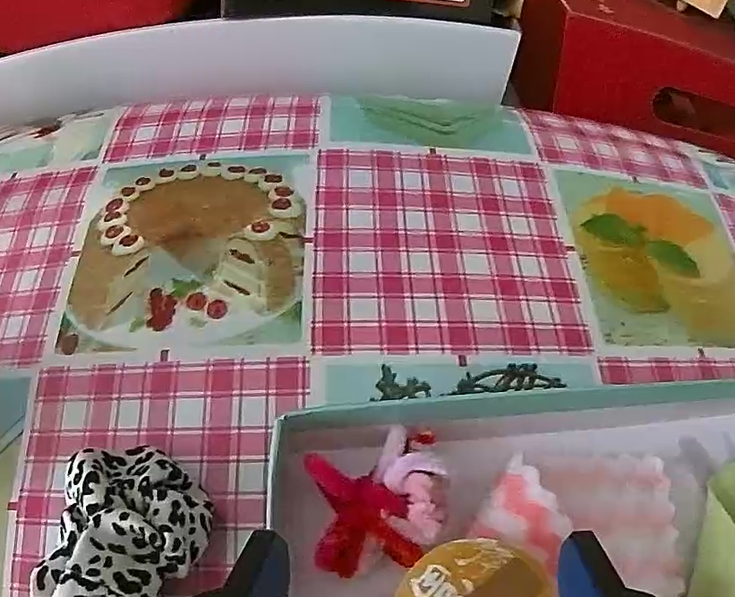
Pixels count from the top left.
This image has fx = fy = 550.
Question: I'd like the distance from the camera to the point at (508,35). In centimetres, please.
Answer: 33.5 cm

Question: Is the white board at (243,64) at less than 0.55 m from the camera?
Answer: yes

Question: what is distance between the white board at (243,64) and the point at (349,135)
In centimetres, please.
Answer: 11.2 cm

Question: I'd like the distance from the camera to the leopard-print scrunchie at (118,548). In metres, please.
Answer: 0.145 m

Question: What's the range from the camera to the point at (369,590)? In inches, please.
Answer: 6.4 in

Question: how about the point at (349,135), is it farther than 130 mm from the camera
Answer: yes

